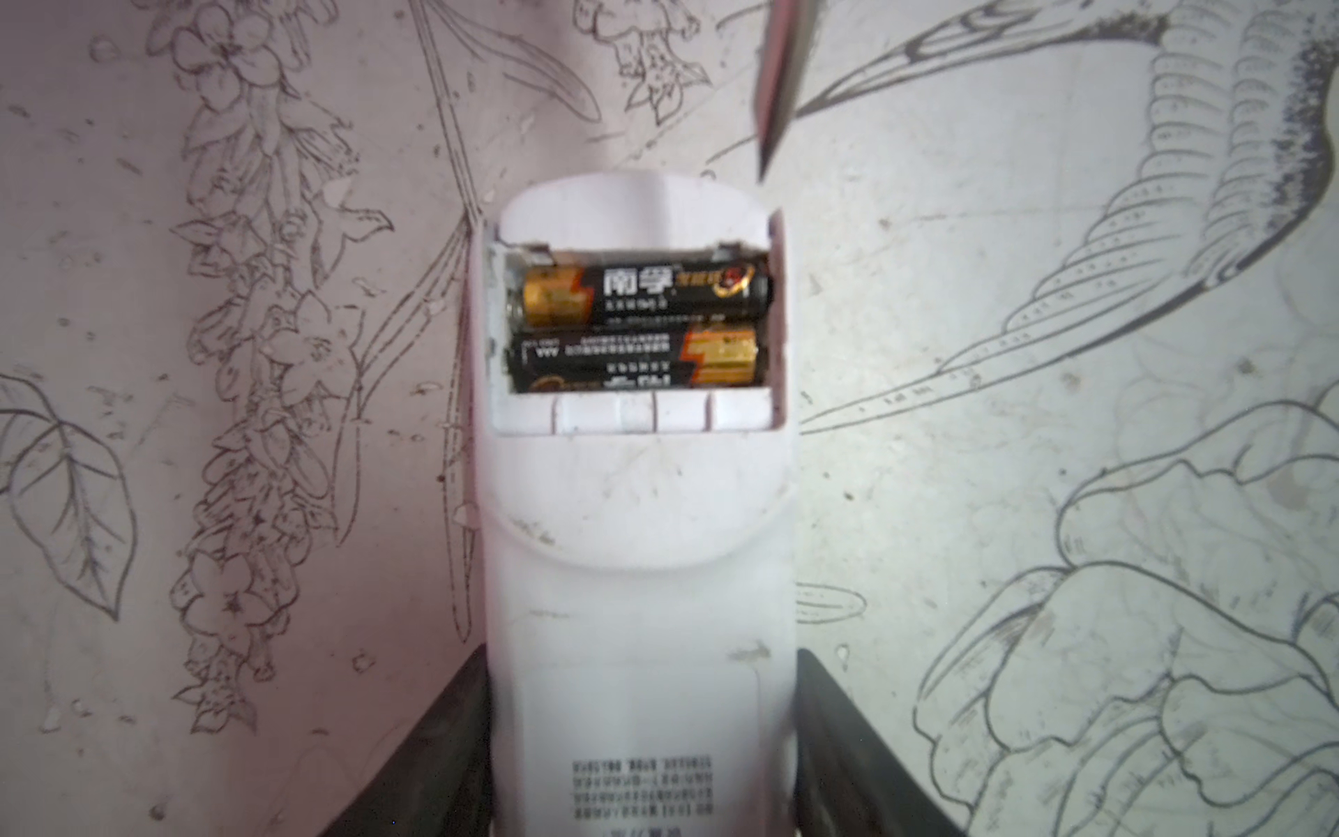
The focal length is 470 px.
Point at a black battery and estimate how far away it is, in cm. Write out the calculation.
Position in the image: (676, 356)
Edges: (509, 363), (759, 354)
Apparent span = √((759 − 509)² + (363 − 354)²) = 250 px
True span ≈ 4.2 cm
Distance from the camera = focal length × true span / apparent span = 470 × 4.2 / 250 = 7.9 cm
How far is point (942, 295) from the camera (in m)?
0.10
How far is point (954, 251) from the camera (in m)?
0.10
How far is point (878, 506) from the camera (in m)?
0.10
